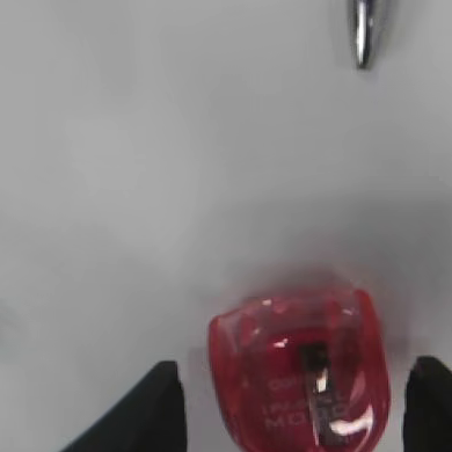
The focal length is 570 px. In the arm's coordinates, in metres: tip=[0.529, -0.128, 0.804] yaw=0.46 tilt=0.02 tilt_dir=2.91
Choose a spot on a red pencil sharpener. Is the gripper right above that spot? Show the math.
Red pencil sharpener: at (299, 383)
Spot straight below the gripper: (291, 376)
Offset right in the picture ~ 0.001 m
Offset up in the picture ~ 0.000 m
Picture right, in the arm's axes = (cos(yaw), sin(yaw)) = (cos(0.46), sin(0.46)) = (0.896, 0.444)
Picture up, in the arm's axes = (-sin(yaw), cos(yaw)) = (-0.444, 0.896)
Move = offset right * picture right + offset up * picture up = 0.001 * (0.896, 0.444) + 0.000 * (-0.444, 0.896) = (0.001, 0.000) m
Goal = tip + move = (0.529, -0.128) + (0.001, 0.000) = (0.530, -0.128) m
Length of the move = sqrt(0.001**2 + 0.000**2) = 0.001 m
Lined up (within 0.02 m)? 0.001 < 0.02, so yes
